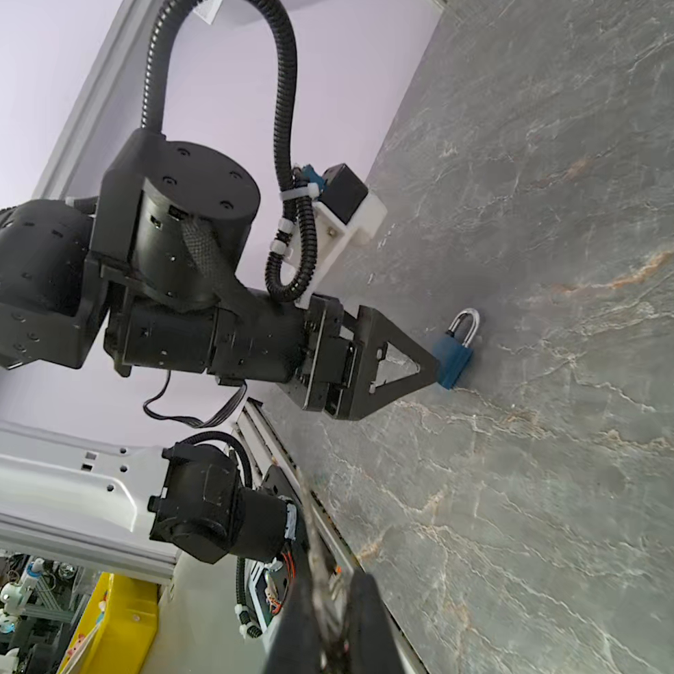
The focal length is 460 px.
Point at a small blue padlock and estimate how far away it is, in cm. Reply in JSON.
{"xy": [452, 352], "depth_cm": 36.6}
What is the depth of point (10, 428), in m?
0.401
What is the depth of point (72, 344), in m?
0.244
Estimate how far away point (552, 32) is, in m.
0.446
